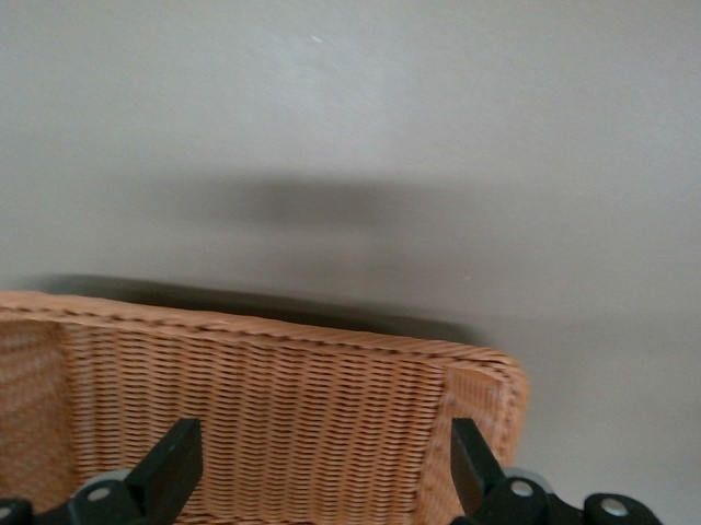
how far away is the spot at pixel [238, 501] from the spot at pixel [171, 54]
Answer in centimeters. Use a full sentence. In the real scene, the spot at pixel [171, 54] and the spot at pixel [238, 501] are separated by 33.1 centimetres, point to point.
Identify the one closer to the camera: the spot at pixel [238, 501] or the spot at pixel [467, 218]. Use a full sentence. Looking at the spot at pixel [238, 501] and the spot at pixel [467, 218], what sits nearer the lens is the spot at pixel [467, 218].
Has the spot at pixel [112, 55] got more than 37 centimetres of space between it and the camera? True or false? False.
Please estimate how far the spot at pixel [112, 55] lies from the spot at pixel [467, 218]. Answer in centimeters. Use a full sentence. As the crow flies, the spot at pixel [112, 55] to the spot at pixel [467, 218] is 24.2 centimetres.
